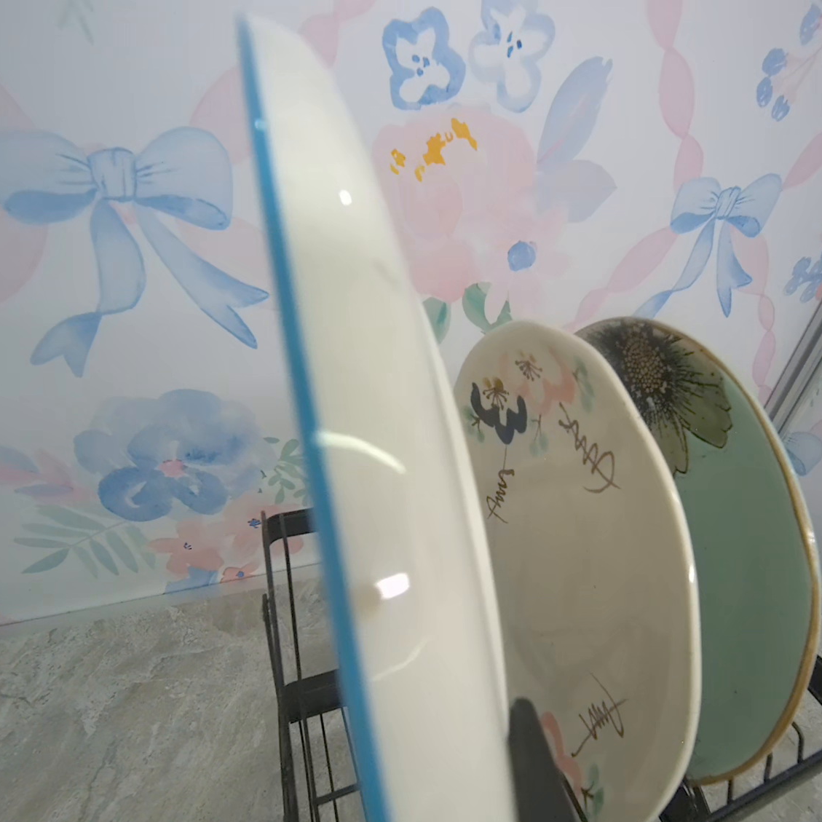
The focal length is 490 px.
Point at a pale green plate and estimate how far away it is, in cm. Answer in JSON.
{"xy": [711, 429], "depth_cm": 18.3}
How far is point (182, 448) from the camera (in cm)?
45.0
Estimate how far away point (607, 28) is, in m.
0.393
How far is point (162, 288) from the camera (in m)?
0.377
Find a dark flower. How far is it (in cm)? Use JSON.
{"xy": [672, 377], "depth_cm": 19.5}
